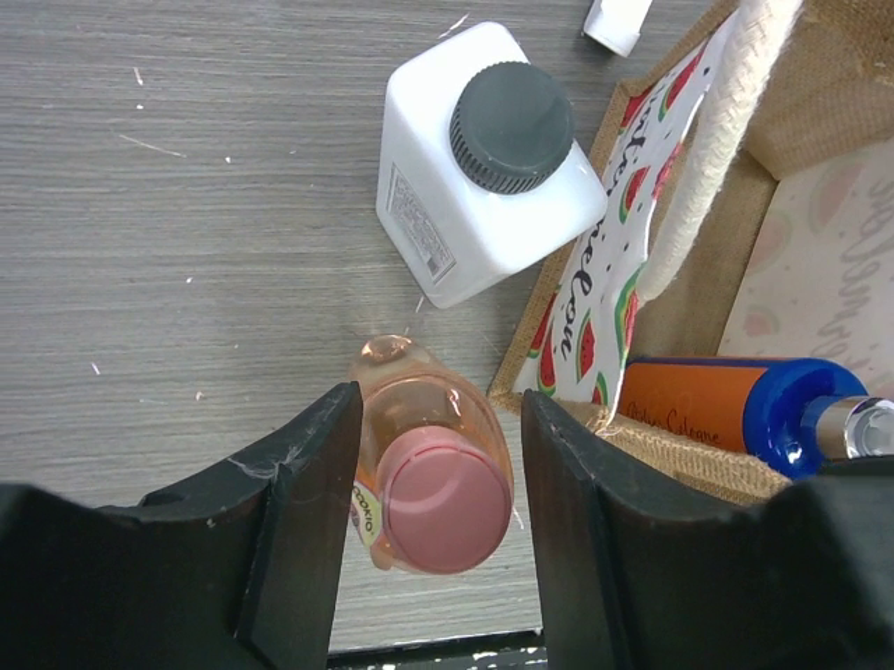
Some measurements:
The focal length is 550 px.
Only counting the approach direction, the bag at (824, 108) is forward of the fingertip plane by 17.3 cm.
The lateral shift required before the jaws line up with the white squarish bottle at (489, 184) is 1.5 cm to the right.
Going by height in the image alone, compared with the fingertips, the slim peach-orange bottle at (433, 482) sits lower.
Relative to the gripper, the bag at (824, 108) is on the right.
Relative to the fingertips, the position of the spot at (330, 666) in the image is lower.
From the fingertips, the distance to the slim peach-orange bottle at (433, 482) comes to 3.0 cm.
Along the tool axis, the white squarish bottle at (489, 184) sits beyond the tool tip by 5.6 cm.
